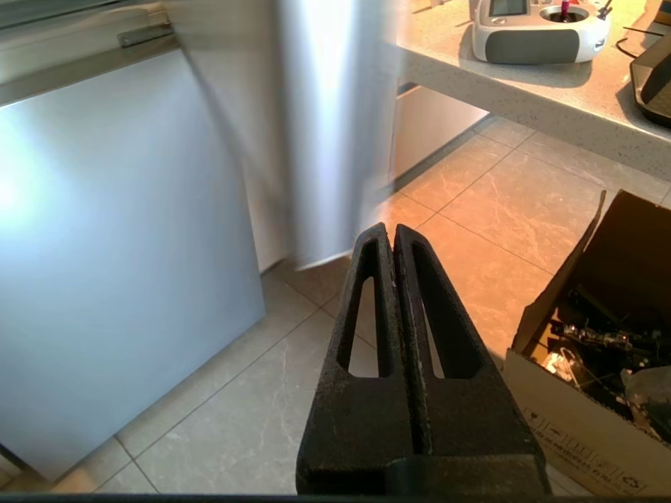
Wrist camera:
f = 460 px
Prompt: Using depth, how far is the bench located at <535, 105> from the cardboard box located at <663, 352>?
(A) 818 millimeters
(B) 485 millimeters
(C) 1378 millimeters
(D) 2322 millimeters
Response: (A) 818 millimeters

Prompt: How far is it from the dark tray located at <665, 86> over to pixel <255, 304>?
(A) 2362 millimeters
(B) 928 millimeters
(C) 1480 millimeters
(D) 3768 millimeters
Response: (B) 928 millimeters

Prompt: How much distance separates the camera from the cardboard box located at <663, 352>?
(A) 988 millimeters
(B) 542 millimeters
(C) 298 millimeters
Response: (A) 988 millimeters

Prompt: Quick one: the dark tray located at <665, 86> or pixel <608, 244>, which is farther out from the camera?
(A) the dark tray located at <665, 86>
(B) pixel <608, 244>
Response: (B) pixel <608, 244>

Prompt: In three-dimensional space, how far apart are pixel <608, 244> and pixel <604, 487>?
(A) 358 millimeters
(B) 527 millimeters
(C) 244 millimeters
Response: (B) 527 millimeters

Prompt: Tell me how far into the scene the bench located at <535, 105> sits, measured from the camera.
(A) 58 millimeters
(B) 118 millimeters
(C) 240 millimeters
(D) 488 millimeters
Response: (D) 488 millimeters

